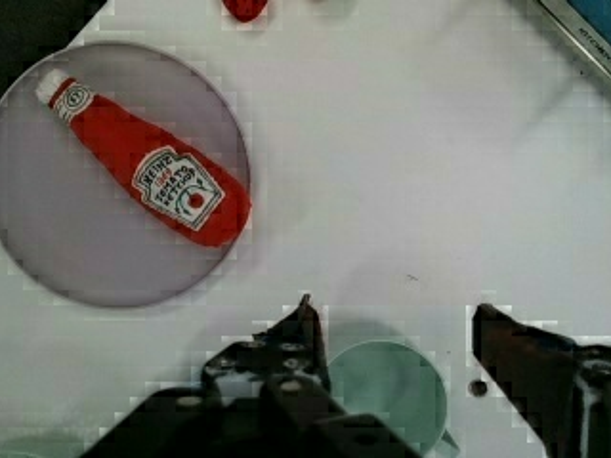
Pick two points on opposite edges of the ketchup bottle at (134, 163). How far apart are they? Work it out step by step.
Actual size ≈ 6.2 cm
Edge pixels: (120, 183), (161, 128)
Size in the image = √((161 - 120)² + (183 - 128)²) = 69 px
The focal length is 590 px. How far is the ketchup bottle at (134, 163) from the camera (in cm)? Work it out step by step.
Distance = focal length × actual size / size in the image = 590 × 6.2 / 69 = 53.0 cm
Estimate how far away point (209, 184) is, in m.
0.527
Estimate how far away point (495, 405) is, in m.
0.577
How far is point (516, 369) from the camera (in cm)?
15.1
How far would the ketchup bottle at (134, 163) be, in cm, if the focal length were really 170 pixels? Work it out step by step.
Distance = focal length × actual size / size in the image = 170 × 6.2 / 69 = 15.3 cm
